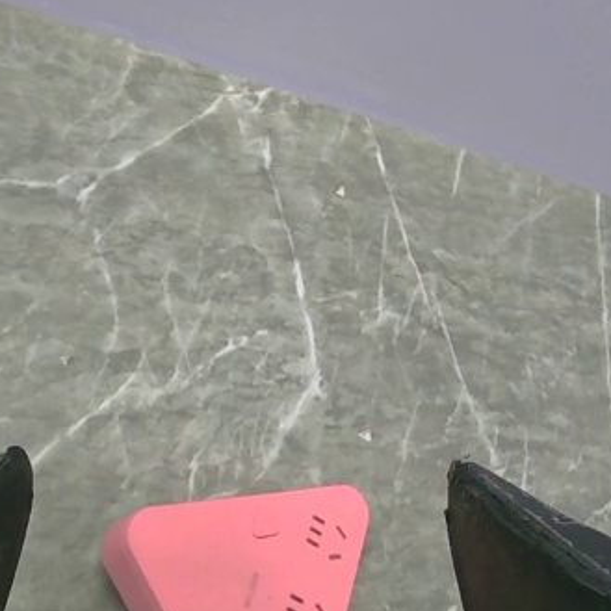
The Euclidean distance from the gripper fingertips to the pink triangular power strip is 0.183 meters.
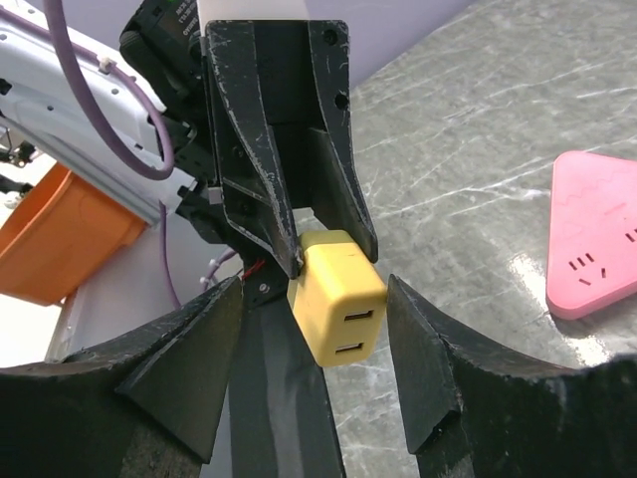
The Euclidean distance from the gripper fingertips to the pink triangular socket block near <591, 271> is 0.236 meters.
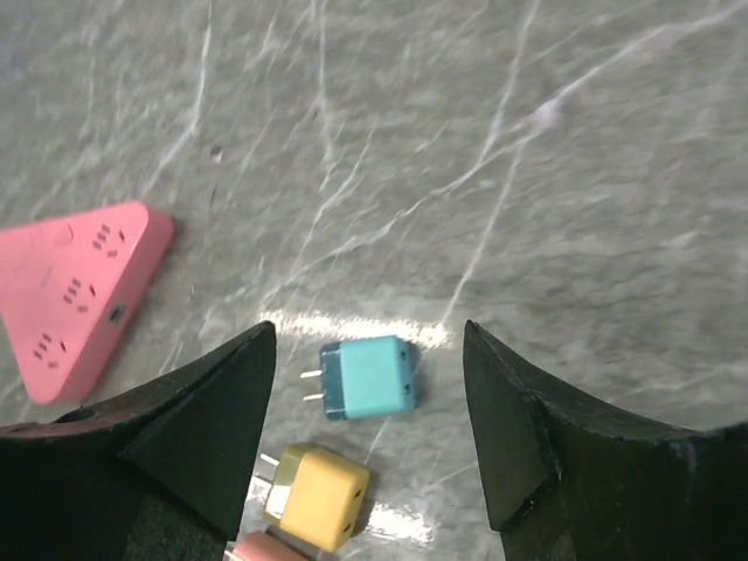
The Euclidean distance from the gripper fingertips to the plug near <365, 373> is 0.096 meters.
